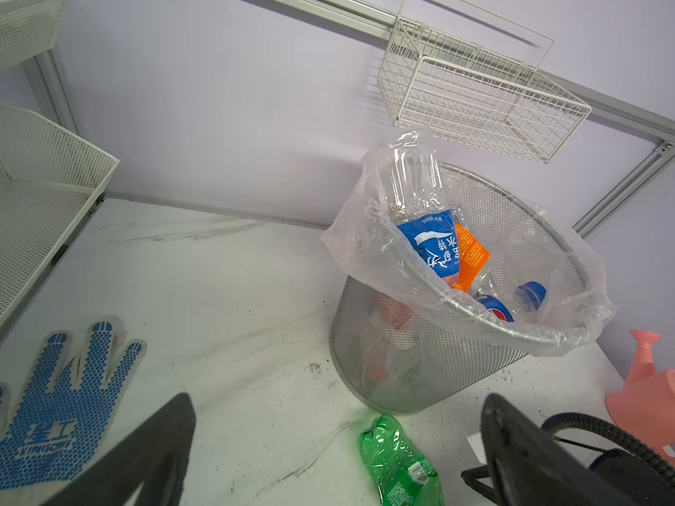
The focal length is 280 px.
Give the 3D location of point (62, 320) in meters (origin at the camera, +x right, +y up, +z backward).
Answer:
(-0.388, -0.089, -0.407)

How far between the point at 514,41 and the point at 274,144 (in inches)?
17.54

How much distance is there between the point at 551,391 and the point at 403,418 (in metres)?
0.334

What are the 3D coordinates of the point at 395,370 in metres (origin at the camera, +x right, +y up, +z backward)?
(0.071, -0.136, -0.353)

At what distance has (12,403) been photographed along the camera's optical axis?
1.104ft

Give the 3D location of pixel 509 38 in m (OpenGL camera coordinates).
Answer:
(0.283, 0.329, -0.459)

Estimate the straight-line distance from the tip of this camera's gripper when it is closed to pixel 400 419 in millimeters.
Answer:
410

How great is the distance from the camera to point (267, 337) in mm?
470

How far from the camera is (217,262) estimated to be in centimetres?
53.8

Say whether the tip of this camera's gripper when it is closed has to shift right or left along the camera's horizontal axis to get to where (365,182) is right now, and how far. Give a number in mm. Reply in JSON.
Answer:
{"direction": "right", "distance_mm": 31}

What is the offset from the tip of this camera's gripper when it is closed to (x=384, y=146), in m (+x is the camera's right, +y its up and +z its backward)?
(0.054, 0.165, -0.235)

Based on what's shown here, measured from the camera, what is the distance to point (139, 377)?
0.388 meters

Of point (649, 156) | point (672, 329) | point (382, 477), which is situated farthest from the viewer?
point (649, 156)

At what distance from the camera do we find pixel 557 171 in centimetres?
66.1

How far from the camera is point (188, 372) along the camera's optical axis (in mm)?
407

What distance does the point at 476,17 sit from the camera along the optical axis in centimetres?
43.5

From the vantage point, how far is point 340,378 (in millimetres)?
459

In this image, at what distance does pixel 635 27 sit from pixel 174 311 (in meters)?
0.877

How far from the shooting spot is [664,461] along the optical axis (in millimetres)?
211

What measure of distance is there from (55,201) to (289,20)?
1.305 feet

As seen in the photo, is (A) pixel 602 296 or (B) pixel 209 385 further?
(B) pixel 209 385

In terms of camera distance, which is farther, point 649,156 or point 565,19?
point 649,156

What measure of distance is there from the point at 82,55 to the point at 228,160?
0.803 ft

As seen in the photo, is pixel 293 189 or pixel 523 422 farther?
pixel 293 189

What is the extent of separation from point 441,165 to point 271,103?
1.025 ft

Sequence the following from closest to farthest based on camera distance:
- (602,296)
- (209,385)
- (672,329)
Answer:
(602,296) → (209,385) → (672,329)

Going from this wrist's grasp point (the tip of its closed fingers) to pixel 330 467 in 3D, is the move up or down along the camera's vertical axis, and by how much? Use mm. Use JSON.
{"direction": "down", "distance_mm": 216}
